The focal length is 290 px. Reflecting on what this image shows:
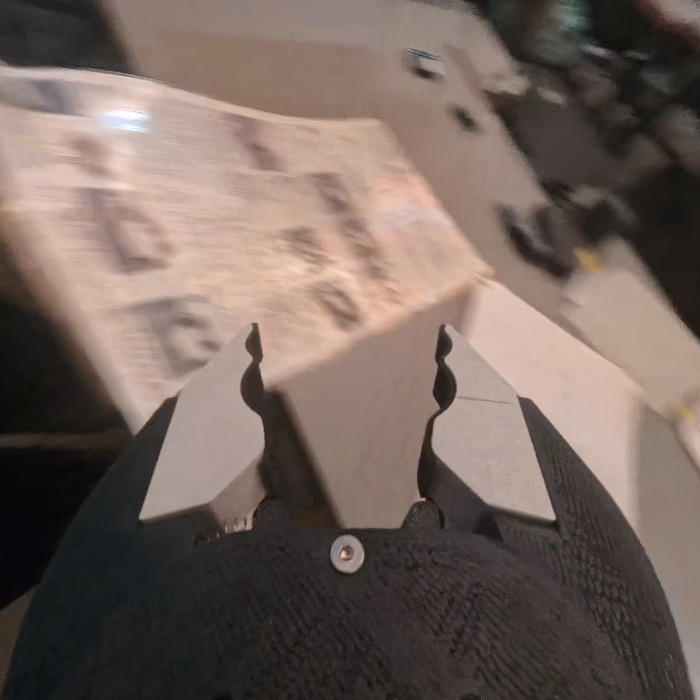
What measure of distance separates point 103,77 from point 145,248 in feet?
0.685

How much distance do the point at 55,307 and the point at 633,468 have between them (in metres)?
0.676

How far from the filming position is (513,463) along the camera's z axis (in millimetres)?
69

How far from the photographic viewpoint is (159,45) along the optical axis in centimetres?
34.5

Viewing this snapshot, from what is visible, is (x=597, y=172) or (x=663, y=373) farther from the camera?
(x=597, y=172)

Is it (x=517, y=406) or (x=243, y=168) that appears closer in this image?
(x=517, y=406)

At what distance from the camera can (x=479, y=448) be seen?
2.86 inches

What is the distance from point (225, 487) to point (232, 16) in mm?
603

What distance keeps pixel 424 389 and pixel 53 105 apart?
464mm

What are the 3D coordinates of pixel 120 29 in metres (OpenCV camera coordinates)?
(-0.260, -0.363, 0.333)

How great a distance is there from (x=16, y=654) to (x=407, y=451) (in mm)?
284

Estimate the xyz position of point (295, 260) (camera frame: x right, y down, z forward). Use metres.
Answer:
(-0.060, -0.098, 0.323)

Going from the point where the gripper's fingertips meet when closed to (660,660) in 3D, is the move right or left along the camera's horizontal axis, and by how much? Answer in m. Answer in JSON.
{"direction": "right", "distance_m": 0.045}

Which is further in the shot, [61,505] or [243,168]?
[61,505]

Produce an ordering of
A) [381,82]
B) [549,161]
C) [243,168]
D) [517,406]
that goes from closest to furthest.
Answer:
[517,406] < [243,168] < [381,82] < [549,161]

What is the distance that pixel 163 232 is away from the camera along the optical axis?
28.2cm

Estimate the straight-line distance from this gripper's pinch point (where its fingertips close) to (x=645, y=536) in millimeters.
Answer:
501

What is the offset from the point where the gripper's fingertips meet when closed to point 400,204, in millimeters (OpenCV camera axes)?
(70, -187, 252)

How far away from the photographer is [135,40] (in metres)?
0.336

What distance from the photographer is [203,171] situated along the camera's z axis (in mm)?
317

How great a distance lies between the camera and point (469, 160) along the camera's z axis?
1.614ft

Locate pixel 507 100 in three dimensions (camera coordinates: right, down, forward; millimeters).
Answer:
(330, -524, 616)

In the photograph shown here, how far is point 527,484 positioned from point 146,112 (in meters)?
0.455

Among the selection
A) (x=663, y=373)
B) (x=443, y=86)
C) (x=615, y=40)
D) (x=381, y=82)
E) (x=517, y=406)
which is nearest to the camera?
(x=517, y=406)

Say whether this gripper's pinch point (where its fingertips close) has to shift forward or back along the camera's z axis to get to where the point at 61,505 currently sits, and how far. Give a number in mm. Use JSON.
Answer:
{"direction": "forward", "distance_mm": 246}

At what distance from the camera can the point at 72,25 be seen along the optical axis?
3.421 feet

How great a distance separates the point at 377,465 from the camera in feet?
0.935
